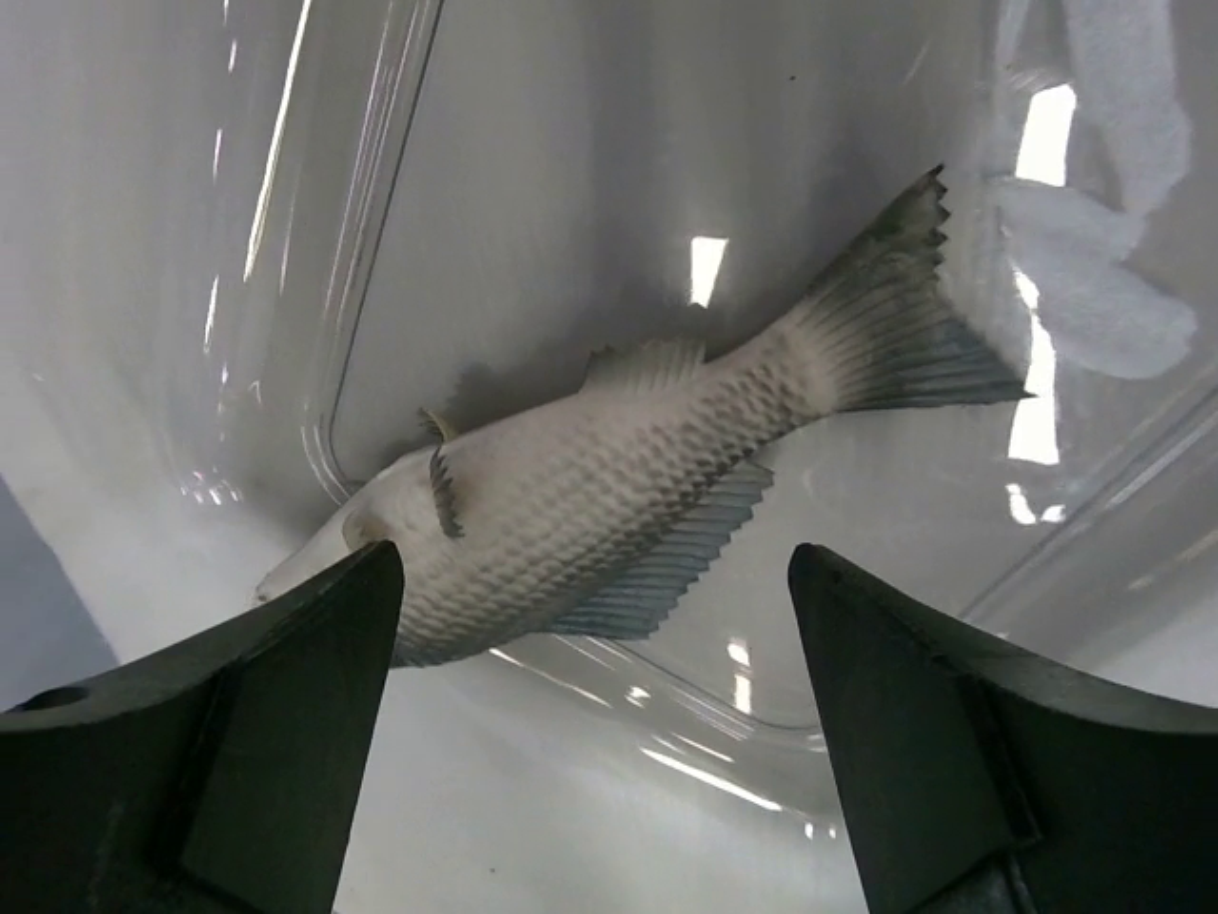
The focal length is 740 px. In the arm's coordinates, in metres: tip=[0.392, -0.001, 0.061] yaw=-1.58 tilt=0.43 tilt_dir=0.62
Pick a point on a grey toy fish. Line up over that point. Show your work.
Grey toy fish: at (568, 518)
Going straight down, the gripper lands at: (630, 501)
Gap right in the picture ≈ -0.013 m
Gap up in the picture ≈ -0.004 m
Picture right, in the arm's axes = (cos(yaw), sin(yaw)) = (cos(-1.58), sin(-1.58)) = (-0.009, -1.000)
Picture up, in the arm's axes = (-sin(yaw), cos(yaw)) = (1.000, -0.009)
Move = gap right × picture right + gap up × picture up = -0.013 × (-0.009, -1.000) + (-0.004) × (1.000, -0.009) = (-0.004, 0.013) m
Target = tip + move = (0.392, -0.001) + (-0.004, 0.013) = (0.388, 0.012) m
Length of the move = √((-0.004)² + 0.013²) = 0.014 m
Lined up before moving (within 0.02 m)? 0.014 < 0.02, so yes
